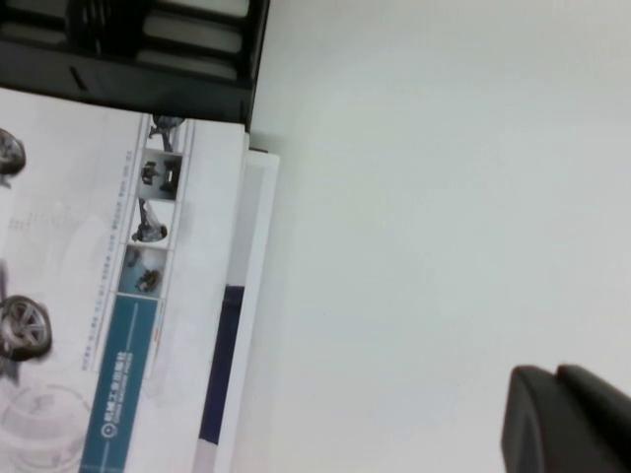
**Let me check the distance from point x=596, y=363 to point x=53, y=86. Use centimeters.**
Somewhere around 36.1 cm.

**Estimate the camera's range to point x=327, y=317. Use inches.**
Point x=327, y=317 sits about 14.3 in away.

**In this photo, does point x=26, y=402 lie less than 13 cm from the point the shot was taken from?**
No

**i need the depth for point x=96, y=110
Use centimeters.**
Its depth is about 32.6 cm.

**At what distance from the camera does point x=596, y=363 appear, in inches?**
It's 15.2 in away.

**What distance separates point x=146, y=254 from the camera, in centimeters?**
I'd estimate 31.5 cm.

